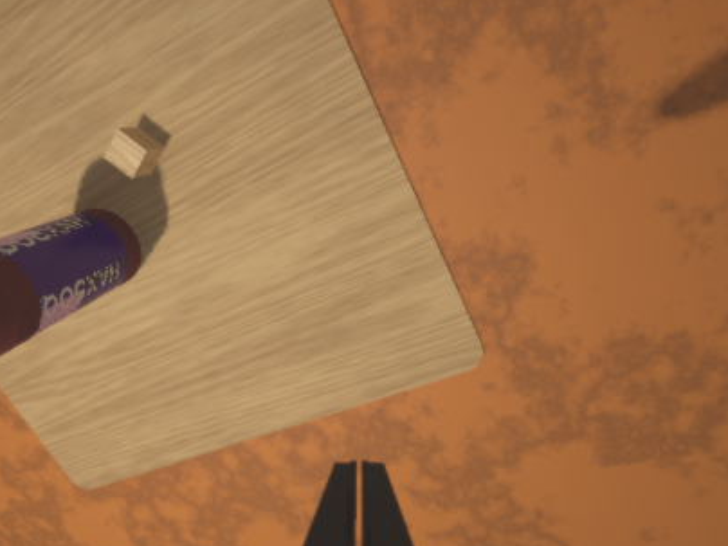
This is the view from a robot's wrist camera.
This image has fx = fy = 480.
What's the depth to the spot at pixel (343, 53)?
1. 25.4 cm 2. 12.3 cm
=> 1. 25.4 cm
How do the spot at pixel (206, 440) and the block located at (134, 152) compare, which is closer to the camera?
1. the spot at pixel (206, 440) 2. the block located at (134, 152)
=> 2. the block located at (134, 152)
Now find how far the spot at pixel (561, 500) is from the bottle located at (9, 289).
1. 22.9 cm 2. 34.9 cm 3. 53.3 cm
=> 2. 34.9 cm
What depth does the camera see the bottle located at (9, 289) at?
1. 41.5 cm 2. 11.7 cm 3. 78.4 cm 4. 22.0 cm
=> 4. 22.0 cm
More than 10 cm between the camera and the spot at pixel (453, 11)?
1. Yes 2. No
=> 1. Yes
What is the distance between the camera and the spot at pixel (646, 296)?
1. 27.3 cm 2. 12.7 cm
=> 1. 27.3 cm
